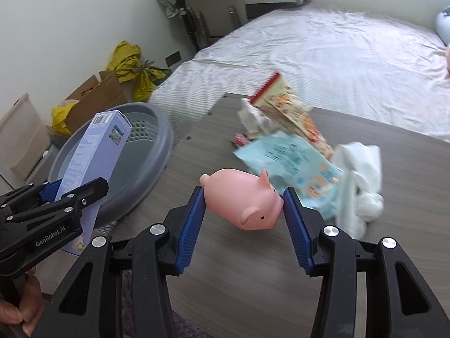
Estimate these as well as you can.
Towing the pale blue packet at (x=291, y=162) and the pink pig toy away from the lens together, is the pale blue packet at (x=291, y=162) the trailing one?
no
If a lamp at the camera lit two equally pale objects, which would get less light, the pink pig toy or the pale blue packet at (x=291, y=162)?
the pale blue packet
